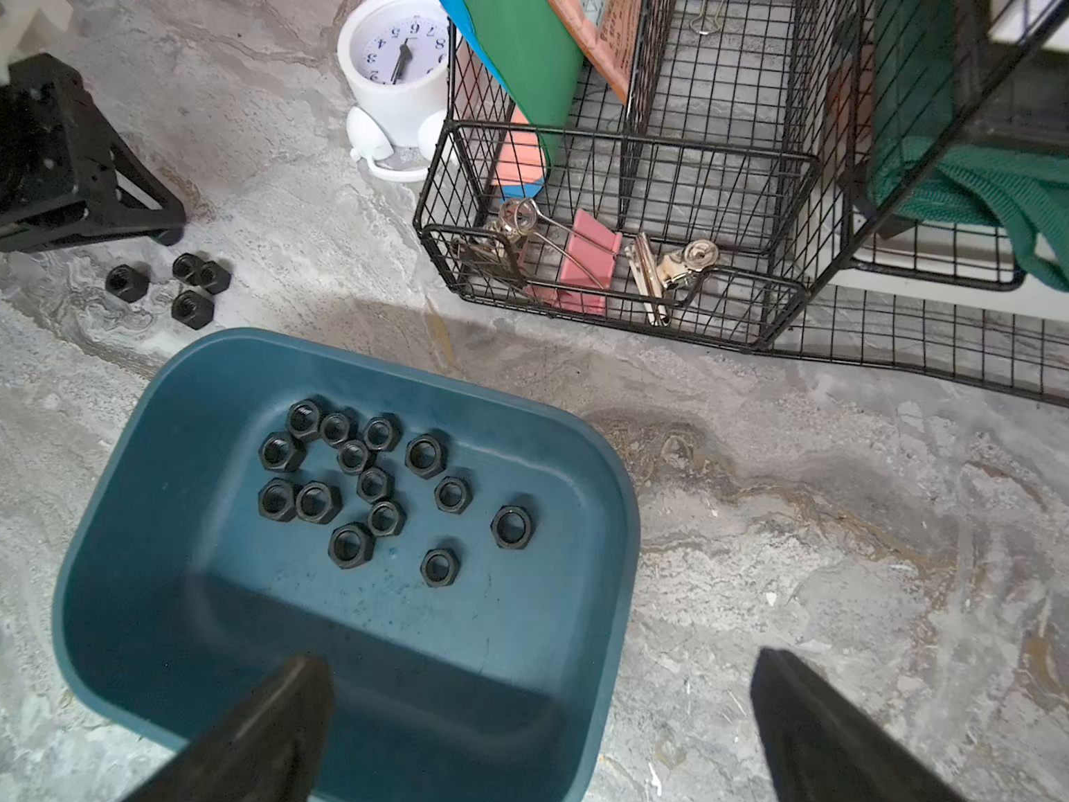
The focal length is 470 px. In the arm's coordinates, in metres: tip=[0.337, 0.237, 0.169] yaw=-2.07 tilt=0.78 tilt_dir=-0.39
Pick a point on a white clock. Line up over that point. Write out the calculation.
White clock: pixel (394, 32)
Spot straight below the gripper: (581, 613)
Offset right in the picture ≈ -0.120 m
Offset up in the picture ≈ 0.347 m
Picture right, in the arm's axes = (cos(yaw), sin(yaw)) = (cos(-2.07), sin(-2.07)) = (-0.479, -0.878)
Picture up, in the arm's axes = (-sin(yaw), cos(yaw)) = (0.878, -0.479)
Move = offset right × picture right + offset up × picture up = -0.120 × (-0.479, -0.878) + 0.347 × (0.878, -0.479) = (0.362, -0.061) m
New position = tip + move = (0.337, 0.237) + (0.362, -0.061) = (0.699, 0.176) m
Distance to move = √(0.362² + (-0.061)²) = 0.367 m
Lined up before the move (within 0.02 m)? 0.367 ≥ 0.02, so no
